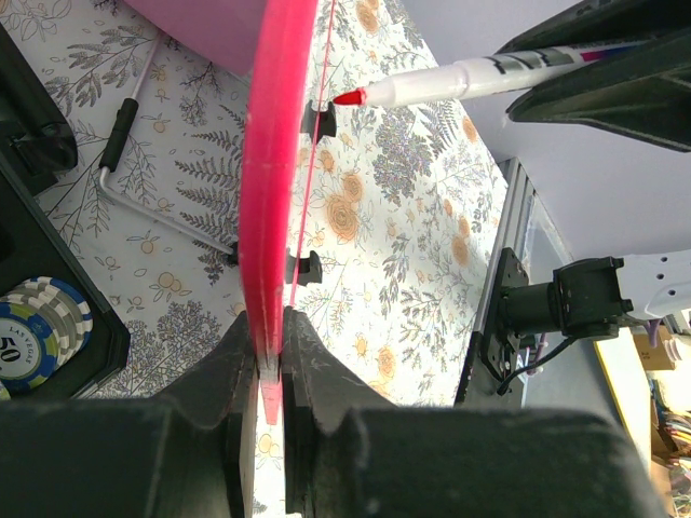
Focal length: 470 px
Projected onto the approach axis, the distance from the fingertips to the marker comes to 3.7 centimetres.
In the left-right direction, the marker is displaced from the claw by 6.5 centimetres right.
